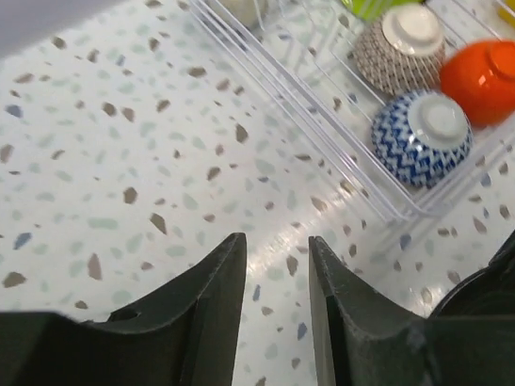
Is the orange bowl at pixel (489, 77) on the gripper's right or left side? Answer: Right, as far as I can tell.
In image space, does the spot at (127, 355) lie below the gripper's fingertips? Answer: Yes.
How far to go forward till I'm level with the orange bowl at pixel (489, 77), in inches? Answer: That'd be 11.1 inches.
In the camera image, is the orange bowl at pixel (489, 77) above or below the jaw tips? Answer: In the camera image, the orange bowl at pixel (489, 77) is above the jaw tips.
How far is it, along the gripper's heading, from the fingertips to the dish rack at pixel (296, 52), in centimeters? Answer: Approx. 37.1 centimeters.
